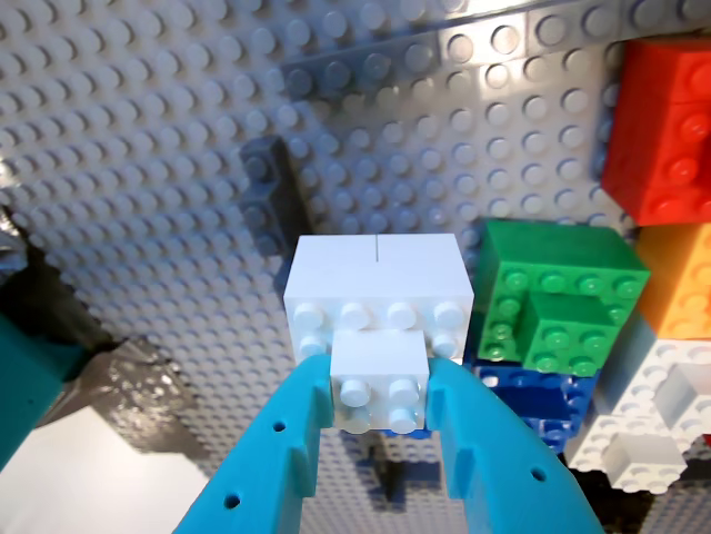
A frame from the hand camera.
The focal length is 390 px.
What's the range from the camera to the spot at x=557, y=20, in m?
0.064
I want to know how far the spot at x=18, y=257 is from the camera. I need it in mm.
120
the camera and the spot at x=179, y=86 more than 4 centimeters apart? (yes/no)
Yes
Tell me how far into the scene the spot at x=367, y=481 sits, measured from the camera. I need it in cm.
15.0
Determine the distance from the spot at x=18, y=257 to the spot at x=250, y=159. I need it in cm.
9.2
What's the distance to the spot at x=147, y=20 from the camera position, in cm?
7.9
